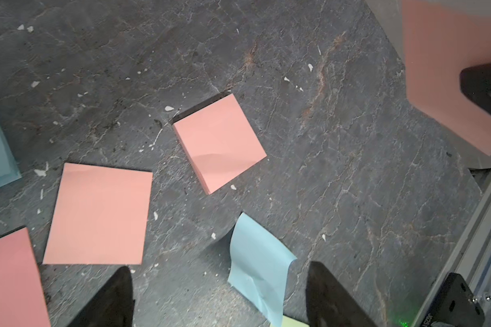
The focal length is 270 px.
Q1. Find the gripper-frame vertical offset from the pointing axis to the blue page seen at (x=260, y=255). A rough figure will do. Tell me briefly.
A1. It's 6 in down in the gripper's frame.

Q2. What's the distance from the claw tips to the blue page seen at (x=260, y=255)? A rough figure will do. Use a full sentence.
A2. The gap between the jaw tips and the blue page seen at (x=260, y=255) is about 8 in.

